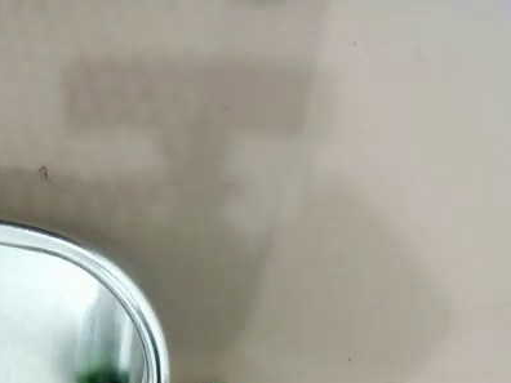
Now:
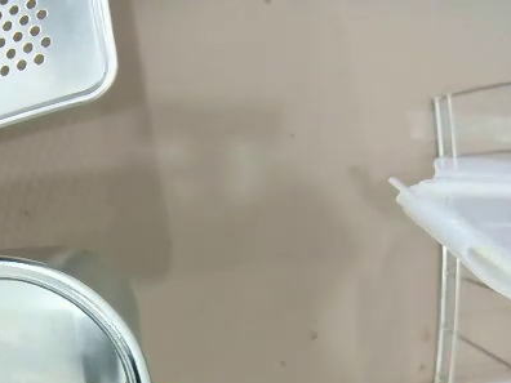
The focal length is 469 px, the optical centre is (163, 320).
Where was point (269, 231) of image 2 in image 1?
[457, 348]
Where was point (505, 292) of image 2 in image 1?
out of view
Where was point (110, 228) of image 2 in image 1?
[205, 257]
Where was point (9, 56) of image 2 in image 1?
out of view
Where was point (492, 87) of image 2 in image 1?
out of view
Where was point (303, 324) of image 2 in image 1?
out of view
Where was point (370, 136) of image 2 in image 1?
out of view
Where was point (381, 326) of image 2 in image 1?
out of view
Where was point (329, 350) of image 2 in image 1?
out of view
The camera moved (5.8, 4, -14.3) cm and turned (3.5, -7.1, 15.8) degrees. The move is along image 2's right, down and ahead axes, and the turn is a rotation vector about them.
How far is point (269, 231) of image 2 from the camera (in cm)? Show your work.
In image 1: (457, 348)
Lens distortion: too large to triangulate
Depth ~ 27.2 cm
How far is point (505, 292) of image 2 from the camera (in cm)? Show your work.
In image 1: out of view, so can't triangulate
Depth ~ 13.8 cm
